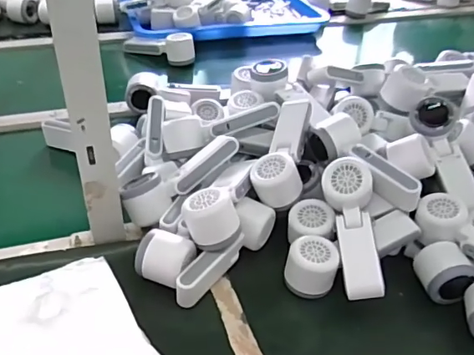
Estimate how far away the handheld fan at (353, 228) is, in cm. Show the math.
Edges: (343, 156), (360, 300)
Real size ≈ 16.8 cm
Apparent size = √((360 − 343)² + (300 − 156)²) = 145 px
Focal length ≈ 490 px
Distance from the camera = focal length × real size / apparent size = 490 × 16.8 / 145 = 56.8 cm
